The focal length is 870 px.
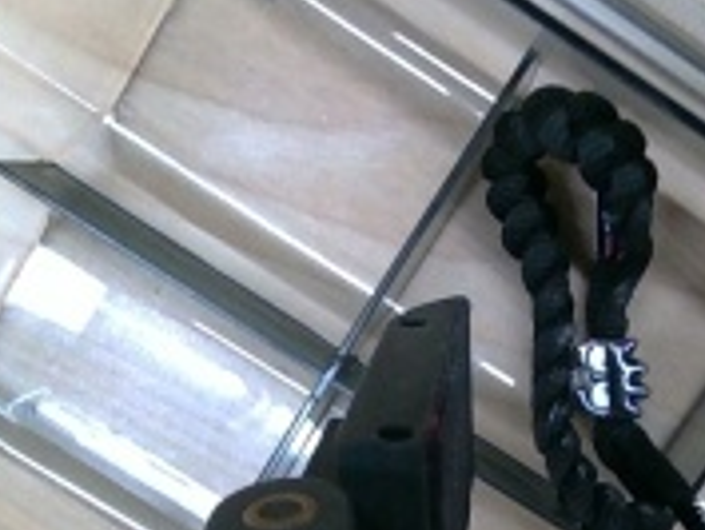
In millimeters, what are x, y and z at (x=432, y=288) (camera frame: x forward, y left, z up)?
(160, -15, -4)

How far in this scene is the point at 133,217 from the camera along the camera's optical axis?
171 millimetres

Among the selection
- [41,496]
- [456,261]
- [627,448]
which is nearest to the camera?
[627,448]

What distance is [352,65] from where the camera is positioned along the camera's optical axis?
0.159 m

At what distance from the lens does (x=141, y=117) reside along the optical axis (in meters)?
0.168

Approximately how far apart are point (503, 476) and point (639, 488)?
1.29 inches

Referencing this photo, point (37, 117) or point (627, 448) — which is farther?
point (37, 117)

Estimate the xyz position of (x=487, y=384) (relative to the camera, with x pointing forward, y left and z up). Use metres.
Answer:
(0.158, -0.025, -0.022)

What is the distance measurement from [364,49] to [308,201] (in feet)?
0.094

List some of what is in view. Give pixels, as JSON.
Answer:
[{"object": "black braided bracelet", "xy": [579, 265]}]

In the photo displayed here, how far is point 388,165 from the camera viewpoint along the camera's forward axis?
0.160 meters

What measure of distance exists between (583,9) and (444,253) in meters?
0.049

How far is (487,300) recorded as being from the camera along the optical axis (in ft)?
0.517

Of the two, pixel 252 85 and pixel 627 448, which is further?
pixel 252 85

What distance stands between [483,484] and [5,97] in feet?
0.337

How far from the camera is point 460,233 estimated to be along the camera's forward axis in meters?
0.158

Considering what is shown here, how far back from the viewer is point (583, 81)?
15.0 cm

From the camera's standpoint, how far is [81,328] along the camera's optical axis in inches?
6.87
